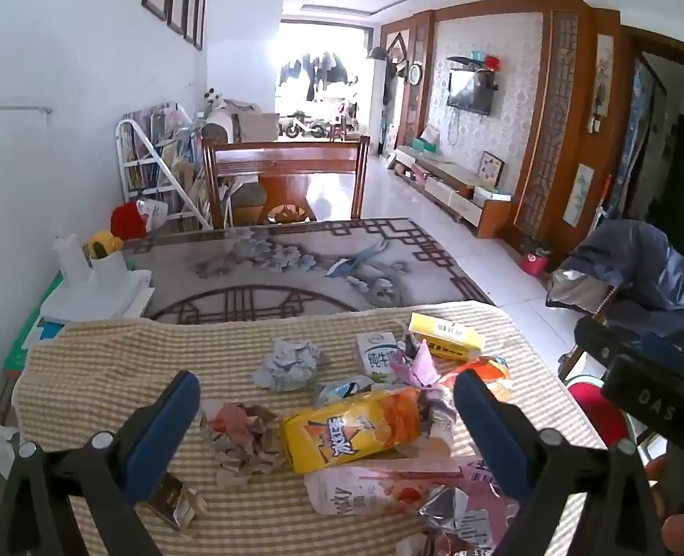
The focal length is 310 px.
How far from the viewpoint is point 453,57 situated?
2606mm

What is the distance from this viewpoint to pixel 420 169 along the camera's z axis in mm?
3300

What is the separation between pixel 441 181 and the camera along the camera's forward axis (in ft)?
9.759

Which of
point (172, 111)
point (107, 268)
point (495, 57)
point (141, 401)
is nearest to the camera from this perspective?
point (141, 401)

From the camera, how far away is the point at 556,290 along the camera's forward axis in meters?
0.766

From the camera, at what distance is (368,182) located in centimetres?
352.6

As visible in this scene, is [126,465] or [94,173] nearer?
[126,465]

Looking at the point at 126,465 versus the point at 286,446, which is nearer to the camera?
the point at 126,465

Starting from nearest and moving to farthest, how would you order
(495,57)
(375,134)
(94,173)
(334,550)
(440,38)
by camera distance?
(334,550), (94,173), (495,57), (440,38), (375,134)

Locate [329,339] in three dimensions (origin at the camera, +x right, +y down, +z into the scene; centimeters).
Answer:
(-1.8, 8.7, 43.9)

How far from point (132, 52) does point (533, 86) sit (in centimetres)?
281.8

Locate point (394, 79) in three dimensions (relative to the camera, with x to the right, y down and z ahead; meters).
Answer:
(0.840, -3.038, 4.064)

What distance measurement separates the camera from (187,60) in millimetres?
1752

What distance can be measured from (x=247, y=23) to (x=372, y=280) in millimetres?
3452

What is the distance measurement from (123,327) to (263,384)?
227mm

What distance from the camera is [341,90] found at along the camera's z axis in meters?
4.772

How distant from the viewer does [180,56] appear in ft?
5.042

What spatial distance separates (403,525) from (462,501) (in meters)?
0.071

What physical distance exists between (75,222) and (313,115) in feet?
16.915

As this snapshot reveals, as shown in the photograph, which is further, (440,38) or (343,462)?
(440,38)

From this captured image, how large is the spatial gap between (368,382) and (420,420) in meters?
0.073

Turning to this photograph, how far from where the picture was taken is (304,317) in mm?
469

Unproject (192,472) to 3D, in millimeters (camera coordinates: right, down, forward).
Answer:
(-153, 203, 251)
